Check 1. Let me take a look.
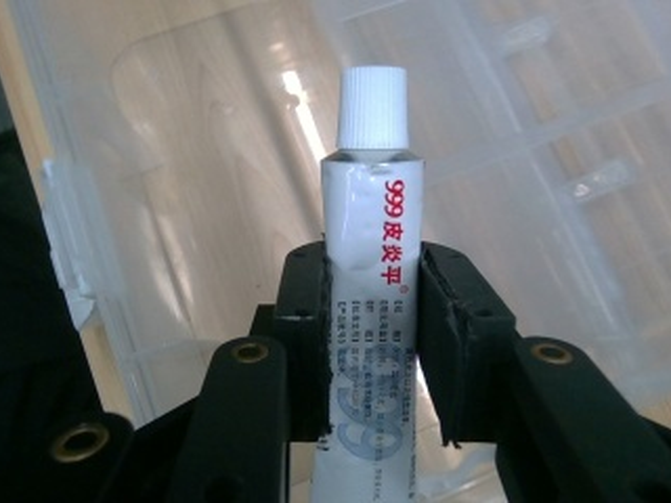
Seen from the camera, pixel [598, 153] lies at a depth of 30.9 centimeters.
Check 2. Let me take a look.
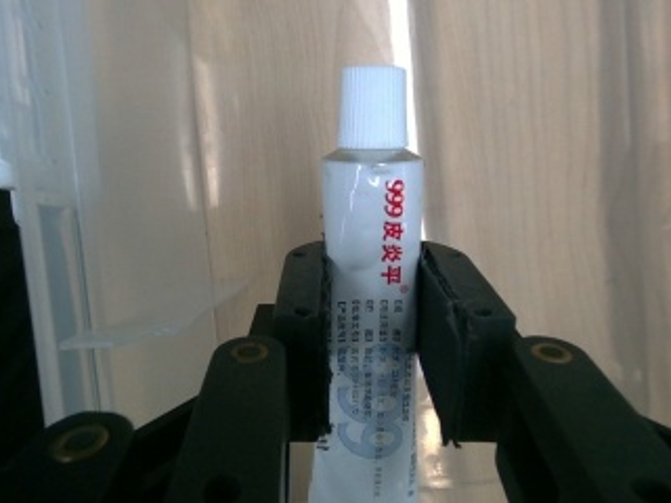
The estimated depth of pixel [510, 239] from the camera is 18.7 centimeters.
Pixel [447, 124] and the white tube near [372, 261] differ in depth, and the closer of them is the white tube near [372, 261].
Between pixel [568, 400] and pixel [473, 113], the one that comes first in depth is pixel [568, 400].
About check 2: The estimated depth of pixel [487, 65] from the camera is 18.3 centimeters.
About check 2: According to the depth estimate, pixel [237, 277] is 18.3 centimeters from the camera.
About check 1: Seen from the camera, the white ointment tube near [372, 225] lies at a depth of 9.3 centimeters.
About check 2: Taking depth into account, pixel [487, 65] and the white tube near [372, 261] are 13.1 centimeters apart.
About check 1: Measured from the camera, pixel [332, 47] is 31.8 centimeters away.
